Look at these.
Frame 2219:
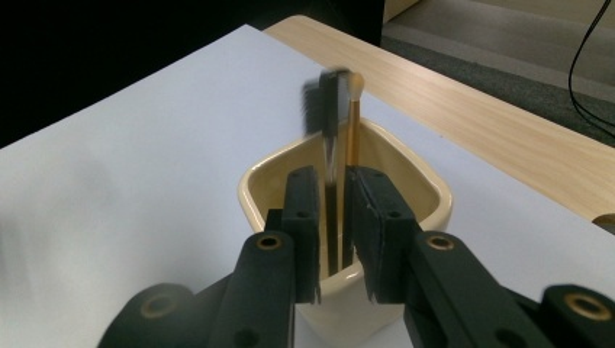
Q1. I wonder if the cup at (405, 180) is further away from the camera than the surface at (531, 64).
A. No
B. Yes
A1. A

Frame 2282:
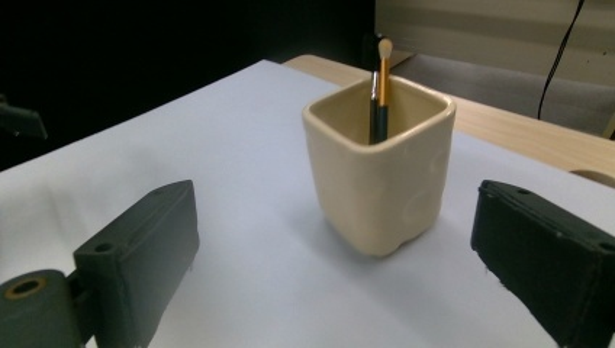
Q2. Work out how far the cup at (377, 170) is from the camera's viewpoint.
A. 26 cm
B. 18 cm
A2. B

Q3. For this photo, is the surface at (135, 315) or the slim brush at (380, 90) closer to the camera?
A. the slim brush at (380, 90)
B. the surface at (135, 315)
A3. B

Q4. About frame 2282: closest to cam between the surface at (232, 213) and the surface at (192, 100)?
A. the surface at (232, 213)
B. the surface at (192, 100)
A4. A

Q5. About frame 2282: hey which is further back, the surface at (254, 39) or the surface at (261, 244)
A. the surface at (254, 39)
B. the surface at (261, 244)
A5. A

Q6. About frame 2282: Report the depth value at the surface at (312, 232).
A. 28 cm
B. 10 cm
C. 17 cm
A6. A

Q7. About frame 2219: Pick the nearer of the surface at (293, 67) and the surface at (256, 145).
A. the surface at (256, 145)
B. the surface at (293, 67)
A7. A

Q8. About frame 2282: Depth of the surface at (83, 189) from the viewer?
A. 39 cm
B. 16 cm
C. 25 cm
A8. A

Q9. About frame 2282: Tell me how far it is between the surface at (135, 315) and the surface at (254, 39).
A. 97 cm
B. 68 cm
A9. A

